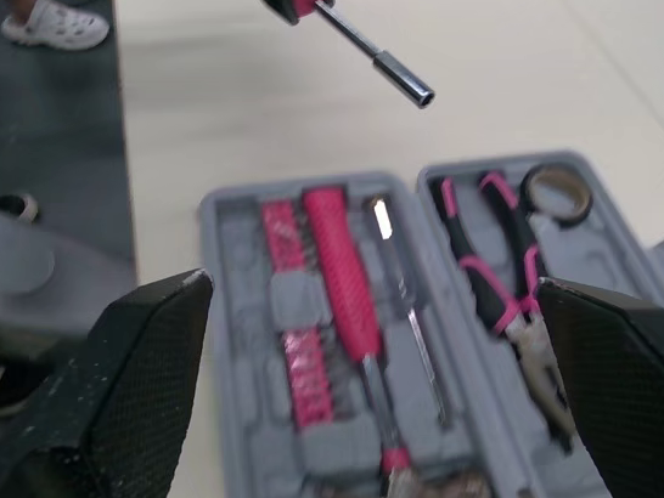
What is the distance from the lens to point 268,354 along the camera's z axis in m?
0.23

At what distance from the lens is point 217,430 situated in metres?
0.22

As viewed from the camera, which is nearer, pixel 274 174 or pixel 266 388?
pixel 266 388

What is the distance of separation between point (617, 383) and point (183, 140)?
0.29 m

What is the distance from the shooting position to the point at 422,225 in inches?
10.59

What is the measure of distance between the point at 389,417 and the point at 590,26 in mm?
392

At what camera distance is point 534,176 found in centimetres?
29.5

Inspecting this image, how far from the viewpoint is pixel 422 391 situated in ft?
0.73

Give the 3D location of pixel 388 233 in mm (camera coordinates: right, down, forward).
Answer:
(32, -8, 269)

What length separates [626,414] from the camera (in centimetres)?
7.0

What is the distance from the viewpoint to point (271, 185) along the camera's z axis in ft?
0.92

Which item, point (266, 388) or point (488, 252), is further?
point (488, 252)

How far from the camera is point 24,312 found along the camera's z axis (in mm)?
317

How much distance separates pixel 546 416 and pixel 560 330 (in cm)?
15.8

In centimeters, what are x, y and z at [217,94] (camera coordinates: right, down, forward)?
(-8.1, -10.9, 33.8)

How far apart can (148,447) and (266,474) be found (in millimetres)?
152

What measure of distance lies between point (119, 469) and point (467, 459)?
187mm

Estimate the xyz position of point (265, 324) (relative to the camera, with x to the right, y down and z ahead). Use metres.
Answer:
(-0.034, 0.039, 0.241)

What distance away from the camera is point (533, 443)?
217mm

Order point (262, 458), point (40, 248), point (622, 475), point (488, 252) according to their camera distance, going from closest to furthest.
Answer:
point (622, 475), point (262, 458), point (488, 252), point (40, 248)

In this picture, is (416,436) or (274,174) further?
(274,174)

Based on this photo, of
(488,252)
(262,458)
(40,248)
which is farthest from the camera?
(40,248)

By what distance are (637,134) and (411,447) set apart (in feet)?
0.95
